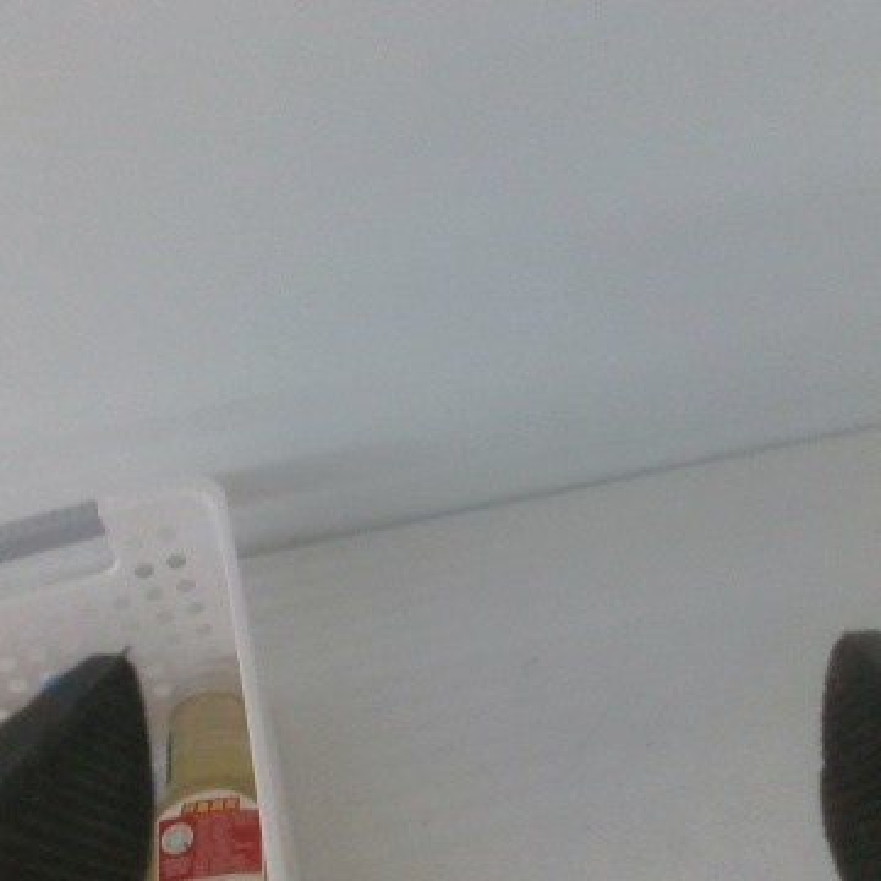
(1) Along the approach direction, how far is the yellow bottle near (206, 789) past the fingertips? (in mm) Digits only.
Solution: 301
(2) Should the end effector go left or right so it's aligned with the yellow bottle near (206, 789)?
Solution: left
